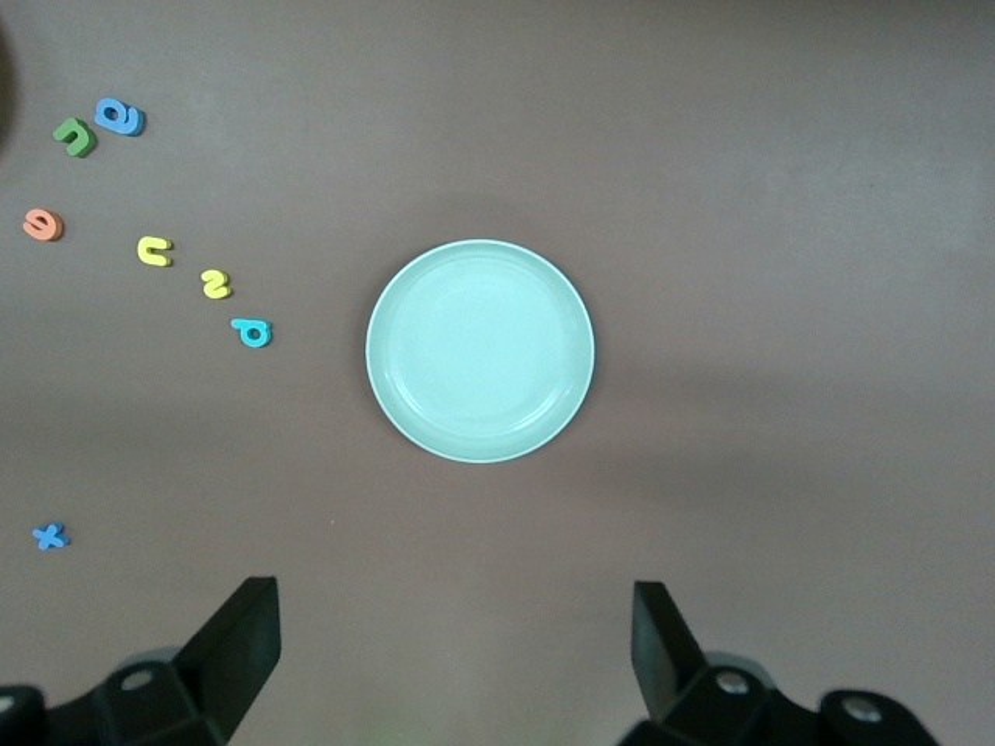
Width of the blue plate at <482, 334> please.

around 19.6 cm

